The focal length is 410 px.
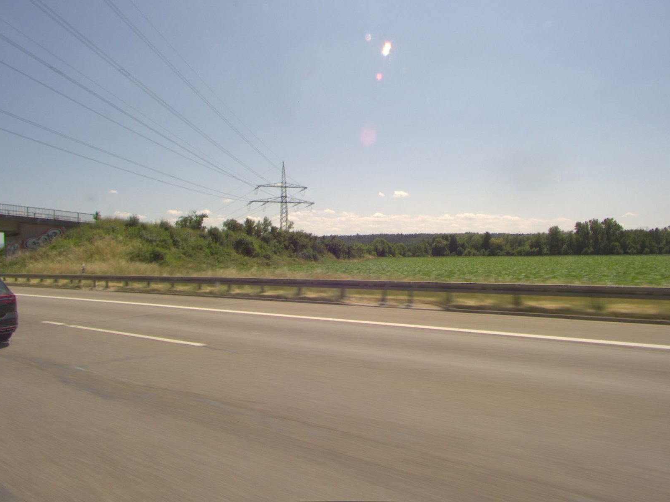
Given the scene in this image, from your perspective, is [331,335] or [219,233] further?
[219,233]

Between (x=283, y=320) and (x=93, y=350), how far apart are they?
461 cm

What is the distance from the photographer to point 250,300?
1652 centimetres

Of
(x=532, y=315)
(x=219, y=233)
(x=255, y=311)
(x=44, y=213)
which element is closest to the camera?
(x=532, y=315)

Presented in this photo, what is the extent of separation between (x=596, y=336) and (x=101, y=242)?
4289 centimetres

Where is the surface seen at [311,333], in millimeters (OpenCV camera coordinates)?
(-483, 1677, 8625)

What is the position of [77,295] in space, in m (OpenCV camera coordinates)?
(-11.78, 1.98, 19.05)

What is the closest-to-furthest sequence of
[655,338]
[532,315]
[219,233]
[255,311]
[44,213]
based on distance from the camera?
[655,338], [532,315], [255,311], [44,213], [219,233]

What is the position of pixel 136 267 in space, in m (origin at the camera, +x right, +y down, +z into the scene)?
(-16.12, 1.33, 33.72)

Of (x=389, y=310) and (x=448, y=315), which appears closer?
(x=448, y=315)

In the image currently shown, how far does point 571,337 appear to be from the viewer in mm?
8009

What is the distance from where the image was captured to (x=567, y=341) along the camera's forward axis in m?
7.62

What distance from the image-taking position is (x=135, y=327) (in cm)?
963

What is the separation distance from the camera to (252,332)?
8.92 metres

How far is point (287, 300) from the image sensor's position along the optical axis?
15.6 meters

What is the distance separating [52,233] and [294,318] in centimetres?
4526

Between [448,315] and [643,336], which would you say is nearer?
[643,336]

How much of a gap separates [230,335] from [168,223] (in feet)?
162

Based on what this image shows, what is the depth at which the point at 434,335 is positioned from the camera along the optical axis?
836 centimetres

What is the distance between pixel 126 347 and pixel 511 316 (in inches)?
370

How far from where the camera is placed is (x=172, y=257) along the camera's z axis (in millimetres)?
44808

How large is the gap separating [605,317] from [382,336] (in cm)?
604

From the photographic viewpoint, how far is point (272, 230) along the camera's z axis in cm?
7839
